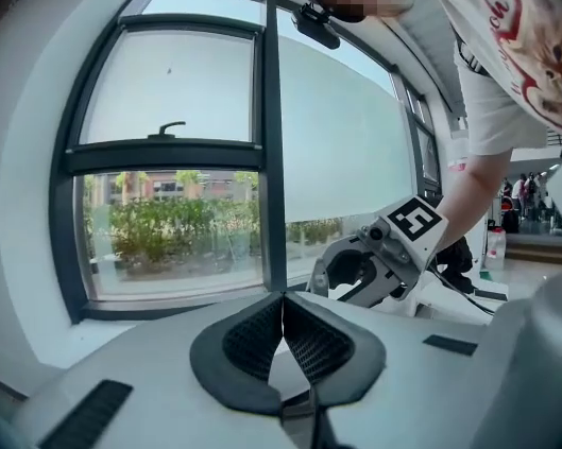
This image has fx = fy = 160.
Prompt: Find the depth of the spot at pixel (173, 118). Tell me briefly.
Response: Around 20.1 inches.

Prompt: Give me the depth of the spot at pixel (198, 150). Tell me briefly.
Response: Maybe 21.7 inches.

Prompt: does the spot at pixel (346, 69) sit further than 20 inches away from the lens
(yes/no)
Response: Yes

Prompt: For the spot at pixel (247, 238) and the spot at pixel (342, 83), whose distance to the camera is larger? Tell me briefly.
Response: Looks like the spot at pixel (342, 83).

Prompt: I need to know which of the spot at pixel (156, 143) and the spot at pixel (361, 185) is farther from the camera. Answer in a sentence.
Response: The farther one is the spot at pixel (361, 185).

